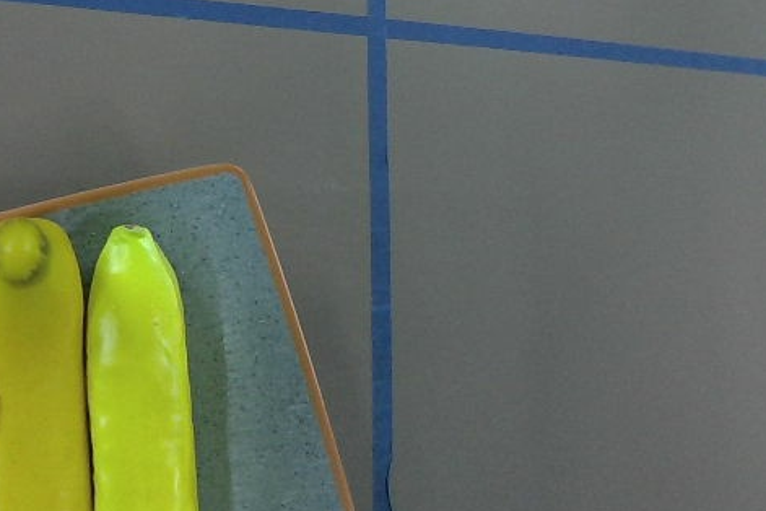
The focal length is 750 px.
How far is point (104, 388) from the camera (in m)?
0.252
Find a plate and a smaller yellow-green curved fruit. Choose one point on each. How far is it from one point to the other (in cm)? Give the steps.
Plate: at (270, 476), depth ≈ 28.2 cm
Smaller yellow-green curved fruit: at (140, 407), depth ≈ 25.5 cm
Difference in the image plane ≈ 5.5 cm
Depth difference = 28.2 − 25.5 = 2.7 cm
Total distance = √(difference in the image plane² + depth difference²) = √(5.5² + 2.7²) = 6.1 cm
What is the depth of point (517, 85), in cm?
39.7
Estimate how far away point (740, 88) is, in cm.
44.0
